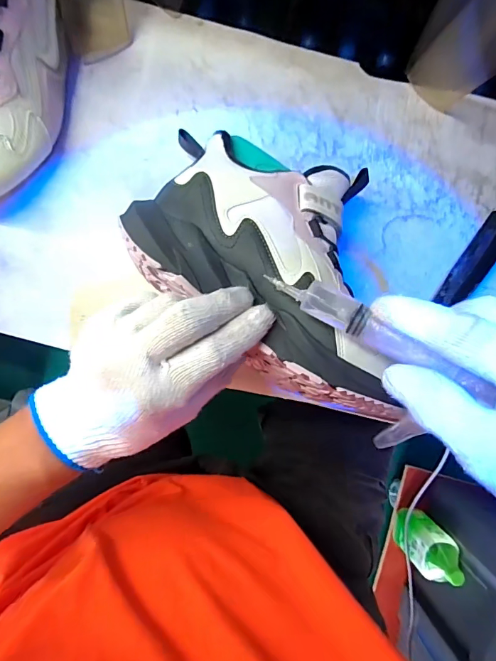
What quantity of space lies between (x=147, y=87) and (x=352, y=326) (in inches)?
10.76

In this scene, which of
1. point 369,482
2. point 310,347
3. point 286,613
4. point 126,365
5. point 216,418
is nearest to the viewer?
point 126,365

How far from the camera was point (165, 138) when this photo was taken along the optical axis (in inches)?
14.18

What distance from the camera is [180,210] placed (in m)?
0.296

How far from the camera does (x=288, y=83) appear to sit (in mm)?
365

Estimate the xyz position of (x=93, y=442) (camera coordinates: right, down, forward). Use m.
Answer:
(-0.106, 0.077, 0.289)

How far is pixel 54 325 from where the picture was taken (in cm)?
35.7

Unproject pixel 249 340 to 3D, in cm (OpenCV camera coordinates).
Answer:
(0.1, 0.7, 27.2)

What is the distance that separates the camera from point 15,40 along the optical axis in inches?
11.64

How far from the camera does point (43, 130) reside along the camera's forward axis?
33.0cm

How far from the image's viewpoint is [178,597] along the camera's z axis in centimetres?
32.3

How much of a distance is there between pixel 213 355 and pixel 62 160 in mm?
230

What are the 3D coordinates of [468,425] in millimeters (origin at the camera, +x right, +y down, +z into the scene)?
(110, 47, 211)

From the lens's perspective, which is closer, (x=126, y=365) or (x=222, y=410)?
(x=126, y=365)

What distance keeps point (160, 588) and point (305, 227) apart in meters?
0.296

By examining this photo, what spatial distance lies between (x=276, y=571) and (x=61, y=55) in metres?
0.450

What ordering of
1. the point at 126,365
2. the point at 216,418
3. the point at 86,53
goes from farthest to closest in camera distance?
the point at 216,418, the point at 86,53, the point at 126,365

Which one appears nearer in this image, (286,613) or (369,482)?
(286,613)

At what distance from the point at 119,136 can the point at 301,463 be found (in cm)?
41.3

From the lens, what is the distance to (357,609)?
312 millimetres

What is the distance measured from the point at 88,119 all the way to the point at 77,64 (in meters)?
0.044

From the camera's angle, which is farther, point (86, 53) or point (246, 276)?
point (86, 53)

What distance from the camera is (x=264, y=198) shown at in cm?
30.3
